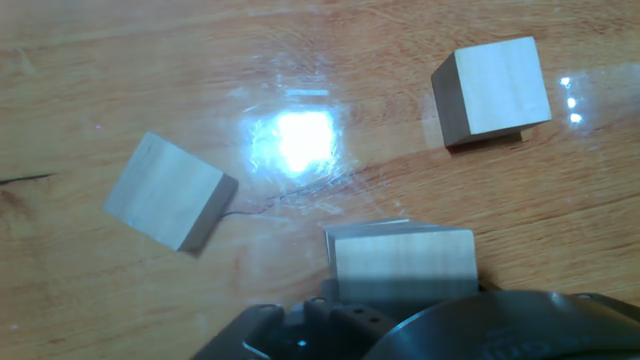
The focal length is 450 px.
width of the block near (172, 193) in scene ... 8 centimeters
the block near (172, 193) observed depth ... 30 centimeters
